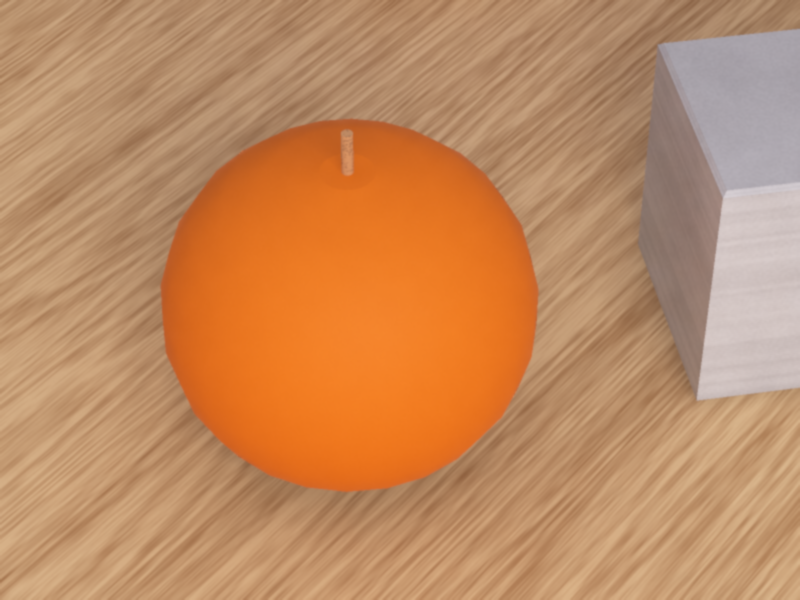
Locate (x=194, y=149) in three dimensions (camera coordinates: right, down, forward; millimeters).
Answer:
(-54, -39, 601)

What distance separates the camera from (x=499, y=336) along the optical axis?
0.478m

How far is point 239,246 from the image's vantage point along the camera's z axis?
1.546 feet

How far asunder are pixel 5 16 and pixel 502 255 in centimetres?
22.1

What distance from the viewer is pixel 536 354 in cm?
54.6

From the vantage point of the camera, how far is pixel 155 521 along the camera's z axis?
0.507 meters

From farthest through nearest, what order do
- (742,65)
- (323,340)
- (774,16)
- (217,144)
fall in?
(774,16), (217,144), (742,65), (323,340)

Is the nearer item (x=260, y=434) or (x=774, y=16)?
(x=260, y=434)

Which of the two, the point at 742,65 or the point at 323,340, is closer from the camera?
the point at 323,340

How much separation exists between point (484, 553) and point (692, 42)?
0.419ft

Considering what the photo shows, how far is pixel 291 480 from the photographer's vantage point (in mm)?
494

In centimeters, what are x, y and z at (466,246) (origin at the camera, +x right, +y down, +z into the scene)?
(1.4, -1.1, 47.3)

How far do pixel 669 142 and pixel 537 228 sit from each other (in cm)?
5.9

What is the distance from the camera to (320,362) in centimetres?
46.4

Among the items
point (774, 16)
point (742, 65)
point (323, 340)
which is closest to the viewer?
point (323, 340)

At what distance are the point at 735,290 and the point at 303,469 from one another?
0.106m

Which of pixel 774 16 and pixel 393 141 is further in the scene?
pixel 774 16

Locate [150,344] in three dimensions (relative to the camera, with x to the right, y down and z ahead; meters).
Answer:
(-0.059, 0.011, 0.548)

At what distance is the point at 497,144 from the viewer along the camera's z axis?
60.3 centimetres

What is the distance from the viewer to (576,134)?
0.606 m

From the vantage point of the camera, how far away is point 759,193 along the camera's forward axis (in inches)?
19.37

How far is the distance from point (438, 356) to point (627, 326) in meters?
0.097

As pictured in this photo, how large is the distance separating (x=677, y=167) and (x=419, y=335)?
0.093 m
